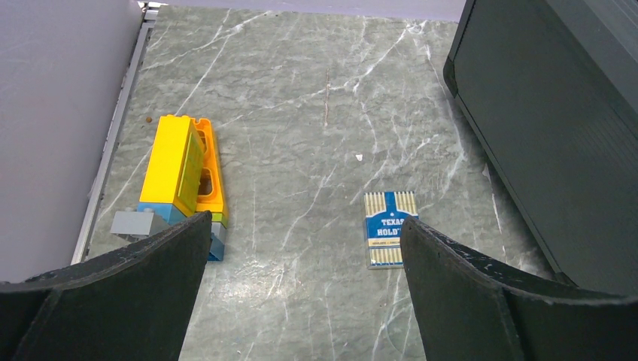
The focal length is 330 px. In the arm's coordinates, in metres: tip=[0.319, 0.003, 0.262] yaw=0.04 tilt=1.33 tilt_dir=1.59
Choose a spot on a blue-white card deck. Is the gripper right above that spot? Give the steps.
Blue-white card deck: pixel (390, 240)
Spot straight below the gripper: (299, 290)
Gap right in the picture ~ 0.103 m
Gap up in the picture ~ 0.055 m
Picture right, in the arm's axes = (cos(yaw), sin(yaw)) = (cos(0.04), sin(0.04)) = (0.999, 0.040)
Picture up, in the arm's axes = (-sin(yaw), cos(yaw)) = (-0.040, 0.999)
Move = gap right * picture right + gap up * picture up = 0.103 * (0.999, 0.040) + 0.055 * (-0.040, 0.999) = (0.101, 0.059) m
Target = tip + move = (0.319, 0.003) + (0.101, 0.059) = (0.420, 0.062) m
Distance to move = sqrt(0.101**2 + 0.059**2) = 0.117 m
Lined up (within 0.02 m)? 0.117 >= 0.02, so no
